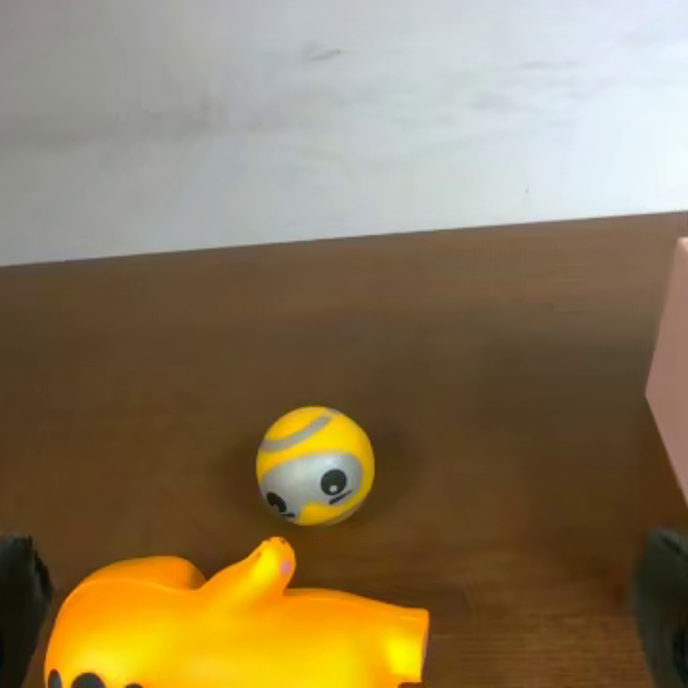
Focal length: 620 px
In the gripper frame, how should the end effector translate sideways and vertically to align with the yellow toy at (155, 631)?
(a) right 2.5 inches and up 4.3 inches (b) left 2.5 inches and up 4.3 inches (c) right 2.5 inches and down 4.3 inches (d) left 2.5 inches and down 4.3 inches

(d)

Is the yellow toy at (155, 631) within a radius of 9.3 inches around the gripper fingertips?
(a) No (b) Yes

(b)

